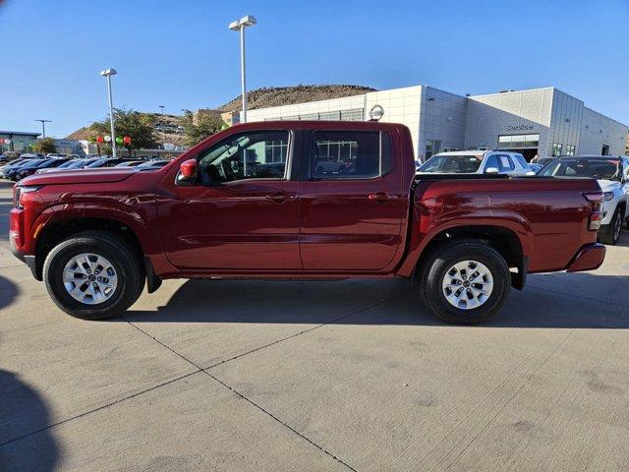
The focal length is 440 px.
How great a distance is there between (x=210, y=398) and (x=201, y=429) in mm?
344

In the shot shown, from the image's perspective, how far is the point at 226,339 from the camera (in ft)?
13.1

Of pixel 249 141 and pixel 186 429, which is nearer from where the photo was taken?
pixel 186 429

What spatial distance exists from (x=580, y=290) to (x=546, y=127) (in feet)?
127

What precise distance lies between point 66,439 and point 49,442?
0.09 m

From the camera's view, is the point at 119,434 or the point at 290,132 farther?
the point at 290,132

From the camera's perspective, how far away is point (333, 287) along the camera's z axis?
567cm

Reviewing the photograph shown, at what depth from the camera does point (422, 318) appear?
4.62m

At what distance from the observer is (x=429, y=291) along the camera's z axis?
436 centimetres

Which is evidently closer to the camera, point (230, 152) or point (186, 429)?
point (186, 429)

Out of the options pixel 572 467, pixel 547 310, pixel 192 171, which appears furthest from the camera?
pixel 547 310

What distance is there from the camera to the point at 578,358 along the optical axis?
3.71 metres

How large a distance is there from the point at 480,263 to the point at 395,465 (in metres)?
2.46

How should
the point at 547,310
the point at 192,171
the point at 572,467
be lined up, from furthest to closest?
the point at 547,310 → the point at 192,171 → the point at 572,467

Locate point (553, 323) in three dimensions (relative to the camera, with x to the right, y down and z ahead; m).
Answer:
(2.45, 0.89, 4.53)

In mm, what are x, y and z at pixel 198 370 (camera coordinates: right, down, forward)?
(-897, 1033, 3412)

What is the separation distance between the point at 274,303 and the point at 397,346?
5.36ft

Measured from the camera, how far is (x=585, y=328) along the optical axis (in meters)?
4.38

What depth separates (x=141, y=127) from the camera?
5416cm

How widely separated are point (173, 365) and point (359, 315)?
1.98 meters

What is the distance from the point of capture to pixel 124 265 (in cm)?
426

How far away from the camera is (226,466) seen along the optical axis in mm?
2365

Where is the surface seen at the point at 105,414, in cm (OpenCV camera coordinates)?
(-133, 113, 282)
